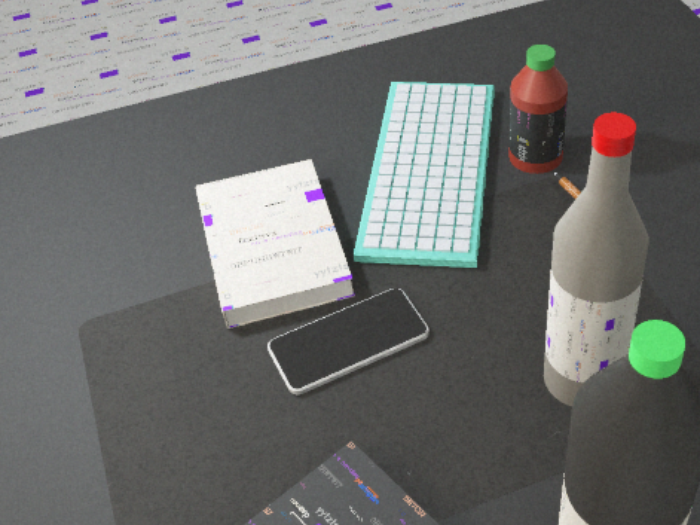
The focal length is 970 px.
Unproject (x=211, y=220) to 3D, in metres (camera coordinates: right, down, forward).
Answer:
(-0.147, -0.045, 1.057)

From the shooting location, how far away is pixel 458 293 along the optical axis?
98.6cm

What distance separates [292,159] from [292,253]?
0.18 meters

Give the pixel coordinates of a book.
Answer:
[272,244]

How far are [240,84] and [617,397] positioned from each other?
829 mm

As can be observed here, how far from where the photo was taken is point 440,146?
1.12 m

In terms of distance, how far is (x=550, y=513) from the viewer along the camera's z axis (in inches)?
31.84

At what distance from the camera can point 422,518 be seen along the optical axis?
79.6 centimetres

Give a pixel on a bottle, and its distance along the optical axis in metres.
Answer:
(596, 266), 0.740 metres

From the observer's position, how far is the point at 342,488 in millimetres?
823

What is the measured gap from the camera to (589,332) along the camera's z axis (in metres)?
0.80

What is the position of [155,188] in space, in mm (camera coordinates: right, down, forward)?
(-224, -86, 1144)

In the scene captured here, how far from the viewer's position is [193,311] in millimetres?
1007

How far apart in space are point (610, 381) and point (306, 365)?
0.41 meters

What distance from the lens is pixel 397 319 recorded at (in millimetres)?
961
